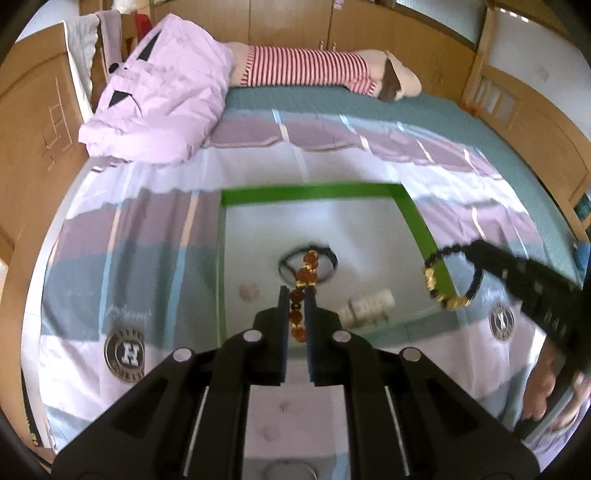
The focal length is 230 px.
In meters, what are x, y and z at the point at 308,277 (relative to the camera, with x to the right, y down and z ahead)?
(0.009, 0.026, 0.140)

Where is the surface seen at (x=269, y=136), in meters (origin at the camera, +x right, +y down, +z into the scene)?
(-0.059, -0.231, 0.497)

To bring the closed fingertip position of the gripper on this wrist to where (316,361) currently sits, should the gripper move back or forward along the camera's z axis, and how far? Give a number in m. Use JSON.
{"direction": "back", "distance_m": 0.062}

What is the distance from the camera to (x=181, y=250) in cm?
30.9

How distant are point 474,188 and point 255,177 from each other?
574mm

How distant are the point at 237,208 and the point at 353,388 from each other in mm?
297

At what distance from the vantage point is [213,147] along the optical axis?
468 mm

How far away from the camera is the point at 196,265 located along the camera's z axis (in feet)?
0.976

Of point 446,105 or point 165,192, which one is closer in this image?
point 165,192

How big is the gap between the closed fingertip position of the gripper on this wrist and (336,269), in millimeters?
190

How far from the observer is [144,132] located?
1.159 feet

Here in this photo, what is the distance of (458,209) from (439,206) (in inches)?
2.27

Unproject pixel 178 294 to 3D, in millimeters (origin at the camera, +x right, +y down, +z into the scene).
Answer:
(-157, 81, 270)

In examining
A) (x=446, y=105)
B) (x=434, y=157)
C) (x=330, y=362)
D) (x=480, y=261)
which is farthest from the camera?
(x=446, y=105)

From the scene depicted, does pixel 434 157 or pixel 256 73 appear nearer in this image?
pixel 434 157

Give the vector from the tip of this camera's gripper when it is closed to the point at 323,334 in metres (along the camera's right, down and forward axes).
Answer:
(0.011, 0.003, -0.050)

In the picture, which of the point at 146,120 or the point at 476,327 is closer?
the point at 476,327

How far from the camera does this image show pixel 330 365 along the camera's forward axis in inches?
2.63

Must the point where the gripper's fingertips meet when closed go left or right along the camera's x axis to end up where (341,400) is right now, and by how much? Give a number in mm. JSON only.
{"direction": "right", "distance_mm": 54}

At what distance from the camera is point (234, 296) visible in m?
0.278

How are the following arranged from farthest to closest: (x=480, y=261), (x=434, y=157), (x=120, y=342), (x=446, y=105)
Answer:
(x=446, y=105), (x=434, y=157), (x=120, y=342), (x=480, y=261)

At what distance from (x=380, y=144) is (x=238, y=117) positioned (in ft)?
1.270

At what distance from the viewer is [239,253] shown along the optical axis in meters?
0.314

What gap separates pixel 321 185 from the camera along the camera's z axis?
31.1cm

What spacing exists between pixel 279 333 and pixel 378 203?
32.4cm

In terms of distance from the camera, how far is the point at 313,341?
77 mm

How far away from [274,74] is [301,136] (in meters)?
0.450
